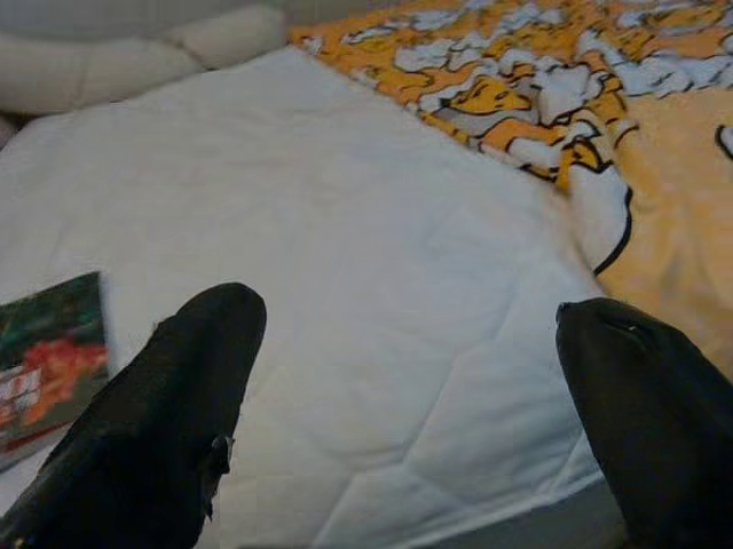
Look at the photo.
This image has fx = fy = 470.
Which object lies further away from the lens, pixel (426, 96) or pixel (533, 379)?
Pixel (426, 96)

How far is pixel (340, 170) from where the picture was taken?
Roughly 611 millimetres

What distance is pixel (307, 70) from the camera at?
Roughly 990 millimetres

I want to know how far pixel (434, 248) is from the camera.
Roughly 454 millimetres

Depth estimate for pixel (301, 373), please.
Roughly 371 millimetres

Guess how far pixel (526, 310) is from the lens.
Roughly 387 millimetres

